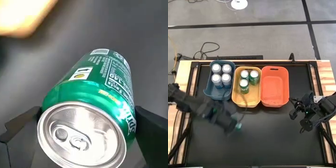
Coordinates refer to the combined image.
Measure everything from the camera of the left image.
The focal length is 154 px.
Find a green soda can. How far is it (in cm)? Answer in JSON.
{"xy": [96, 101], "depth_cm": 8.2}
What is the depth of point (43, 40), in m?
0.321
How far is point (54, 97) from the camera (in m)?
0.090
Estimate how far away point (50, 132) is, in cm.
9.5
